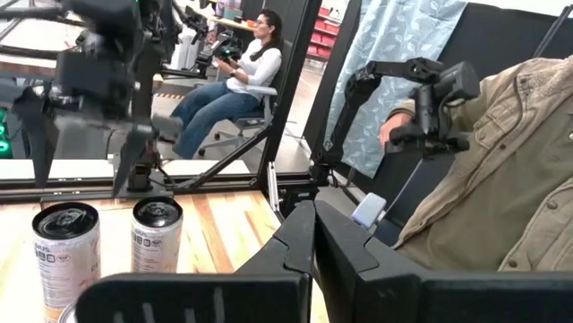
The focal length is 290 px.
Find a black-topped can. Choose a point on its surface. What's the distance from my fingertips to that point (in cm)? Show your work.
Where the fingertips would meet: at (315, 214), depth ≈ 11.0 cm
Black-topped can: at (158, 212), depth ≈ 33.7 cm
Forward = object depth − fingertip depth = 33.7 − 11.0 = 22.7 cm
Right of the fingertips ≈ -16.2 cm
Down from the fingertips ≈ 3.7 cm
Straight-line distance = √(forward² + right² + down²) = √(22.7² + (-16.2)² + 3.7²) = 28.1 cm
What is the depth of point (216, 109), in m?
2.21
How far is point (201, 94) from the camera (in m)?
2.37
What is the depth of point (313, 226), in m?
0.08
